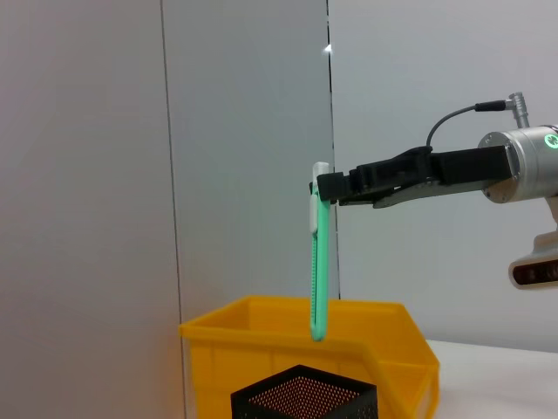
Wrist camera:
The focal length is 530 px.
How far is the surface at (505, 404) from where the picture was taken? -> 559 millimeters.
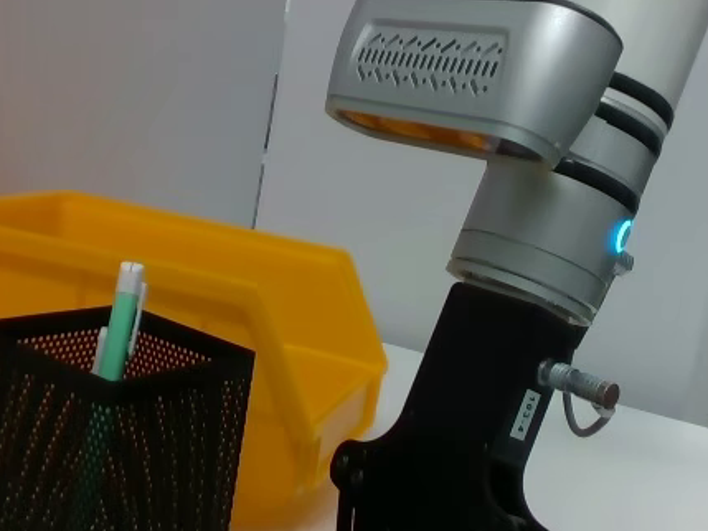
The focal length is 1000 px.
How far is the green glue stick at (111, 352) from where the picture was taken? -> 386 millimeters.
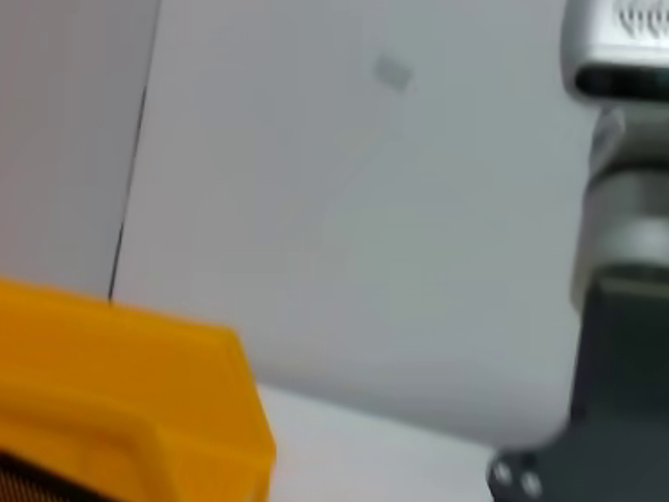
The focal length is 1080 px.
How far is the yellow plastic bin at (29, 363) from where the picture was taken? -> 579 millimeters.
